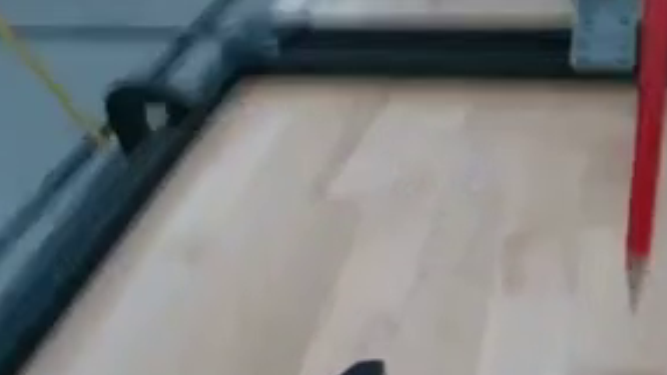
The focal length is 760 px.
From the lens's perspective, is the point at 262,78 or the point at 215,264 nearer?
the point at 215,264

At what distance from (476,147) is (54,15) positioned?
9.914ft

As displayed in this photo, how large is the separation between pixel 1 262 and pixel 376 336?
1.84m

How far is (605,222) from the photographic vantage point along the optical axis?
45.5 cm

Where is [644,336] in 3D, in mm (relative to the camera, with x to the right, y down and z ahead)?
(166, 79, 378)

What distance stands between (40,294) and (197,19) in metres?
2.64

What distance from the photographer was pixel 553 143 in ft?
1.74

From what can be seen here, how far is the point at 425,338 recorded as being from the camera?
410 mm

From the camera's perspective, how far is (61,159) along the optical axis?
7.849 feet

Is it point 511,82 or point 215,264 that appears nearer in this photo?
point 215,264

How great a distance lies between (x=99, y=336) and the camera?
18.27 inches

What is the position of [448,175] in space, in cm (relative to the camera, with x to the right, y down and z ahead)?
(8.1, -0.8, 52.3)

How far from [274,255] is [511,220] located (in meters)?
0.15

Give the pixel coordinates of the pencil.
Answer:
[654, 75]

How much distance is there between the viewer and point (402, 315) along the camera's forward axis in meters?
0.43

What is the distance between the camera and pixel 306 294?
45.6cm

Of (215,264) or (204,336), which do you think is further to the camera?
(215,264)

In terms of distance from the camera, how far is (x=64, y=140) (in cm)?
247.5
